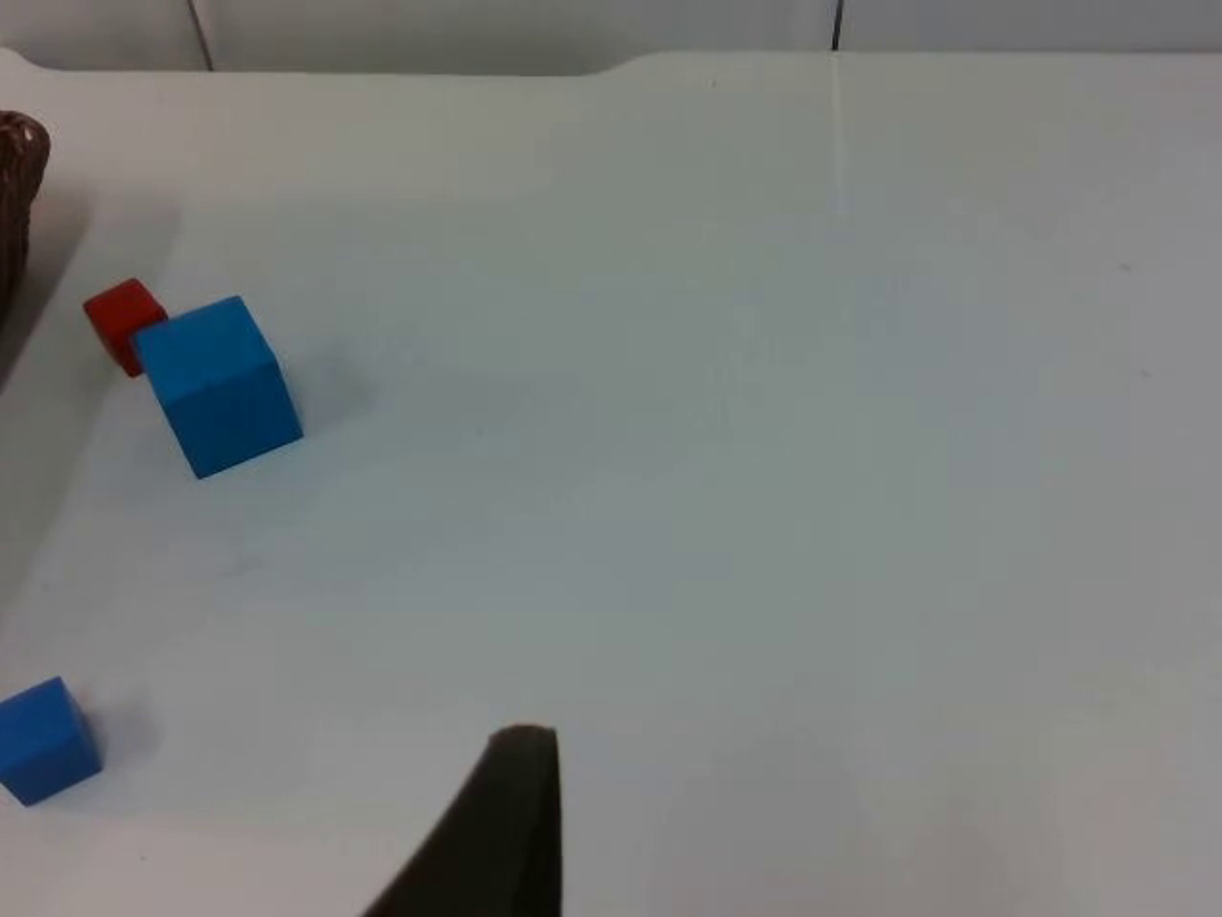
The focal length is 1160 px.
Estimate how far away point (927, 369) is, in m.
0.545
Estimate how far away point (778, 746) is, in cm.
42.1
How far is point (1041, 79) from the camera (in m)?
0.701
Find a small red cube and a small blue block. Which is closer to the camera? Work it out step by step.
Small red cube: pixel (121, 310), depth ~ 54.3 cm
Small blue block: pixel (210, 363), depth ~ 48.6 cm
Comparison: 48.6 < 54.3
Closer: small blue block
